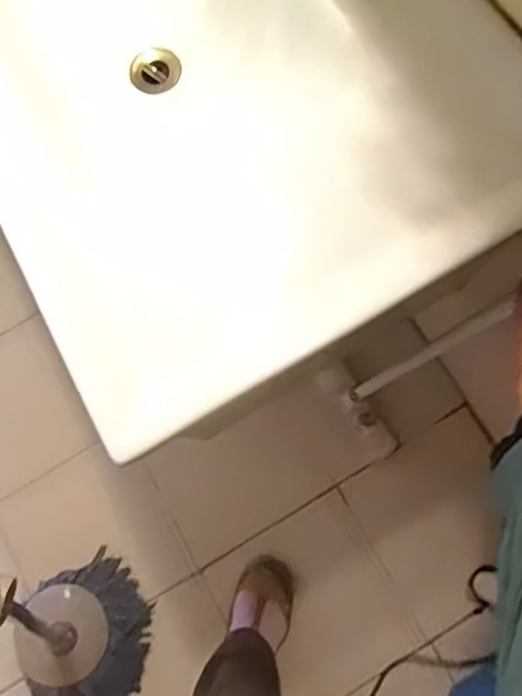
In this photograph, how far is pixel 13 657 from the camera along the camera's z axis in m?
1.24

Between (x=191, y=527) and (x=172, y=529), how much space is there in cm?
3.7

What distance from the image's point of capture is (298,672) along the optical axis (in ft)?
4.10

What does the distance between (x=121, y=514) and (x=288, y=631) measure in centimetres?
36.4

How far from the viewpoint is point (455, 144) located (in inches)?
21.06

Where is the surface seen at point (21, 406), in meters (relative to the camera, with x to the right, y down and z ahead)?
(-0.477, 0.110, 1.287)

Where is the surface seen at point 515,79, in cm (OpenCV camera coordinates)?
(21.8, -23.1, 52.9)

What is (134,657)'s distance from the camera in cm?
121.7

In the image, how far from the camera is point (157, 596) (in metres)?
1.25

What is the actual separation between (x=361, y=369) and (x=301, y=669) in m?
0.54

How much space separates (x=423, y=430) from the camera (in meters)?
1.23

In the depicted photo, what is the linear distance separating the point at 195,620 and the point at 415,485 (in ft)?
1.53

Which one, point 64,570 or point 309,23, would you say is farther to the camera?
point 64,570

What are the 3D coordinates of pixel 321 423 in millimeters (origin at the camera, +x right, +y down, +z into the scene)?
(112, 133, 1253)

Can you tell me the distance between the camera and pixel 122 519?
126.8 cm

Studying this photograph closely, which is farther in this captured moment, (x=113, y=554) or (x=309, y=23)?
(x=113, y=554)

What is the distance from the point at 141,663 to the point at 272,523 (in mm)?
328

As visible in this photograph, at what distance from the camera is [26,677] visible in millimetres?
1215

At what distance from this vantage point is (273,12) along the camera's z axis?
623mm

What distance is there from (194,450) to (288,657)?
39.5cm
